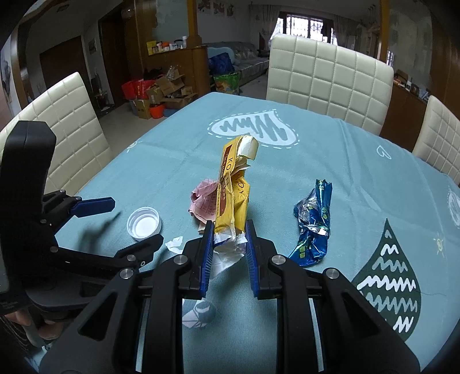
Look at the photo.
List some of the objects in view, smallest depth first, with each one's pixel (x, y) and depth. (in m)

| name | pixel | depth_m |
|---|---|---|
| blue foil wrapper | [312, 213] | 0.160 |
| pink crumpled paper | [202, 206] | 0.173 |
| white leather chair | [354, 87] | 0.357 |
| wooden cabinet | [192, 62] | 1.684 |
| cardboard box | [167, 87] | 1.805 |
| red plastic bag | [141, 86] | 1.821 |
| cardboard box | [155, 95] | 1.875 |
| cardboard box | [186, 91] | 1.899 |
| cardboard box | [177, 103] | 1.935 |
| red plastic bag | [128, 89] | 1.939 |
| cardboard box | [142, 106] | 1.998 |
| orange bucket | [156, 112] | 2.023 |
| gray sofa | [245, 60] | 3.212 |

